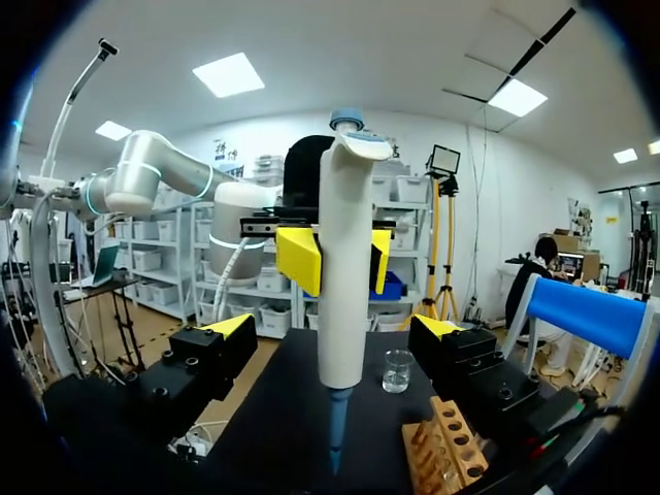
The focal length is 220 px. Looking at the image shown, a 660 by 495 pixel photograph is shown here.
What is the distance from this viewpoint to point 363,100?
213.9 centimetres

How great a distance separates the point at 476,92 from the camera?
1.529 meters

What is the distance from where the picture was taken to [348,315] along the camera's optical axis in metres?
0.097

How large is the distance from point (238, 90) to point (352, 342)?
2579 mm

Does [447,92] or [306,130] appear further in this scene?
[306,130]

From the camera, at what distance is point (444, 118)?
7.323 ft

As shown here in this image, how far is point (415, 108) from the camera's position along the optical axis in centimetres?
217.2

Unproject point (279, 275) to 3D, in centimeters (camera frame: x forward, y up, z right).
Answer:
(184.6, -30.3, -47.5)

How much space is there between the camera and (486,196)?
2236 millimetres

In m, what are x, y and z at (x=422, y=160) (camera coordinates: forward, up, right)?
(2.284, 0.947, 1.030)

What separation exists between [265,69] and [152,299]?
3124 millimetres

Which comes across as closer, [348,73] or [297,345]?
[297,345]

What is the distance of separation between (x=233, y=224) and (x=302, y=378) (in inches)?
14.71

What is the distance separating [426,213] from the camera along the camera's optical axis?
6.744ft

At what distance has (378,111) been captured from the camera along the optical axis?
2314 millimetres

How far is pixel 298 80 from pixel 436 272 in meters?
2.561

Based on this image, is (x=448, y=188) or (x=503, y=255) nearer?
(x=448, y=188)
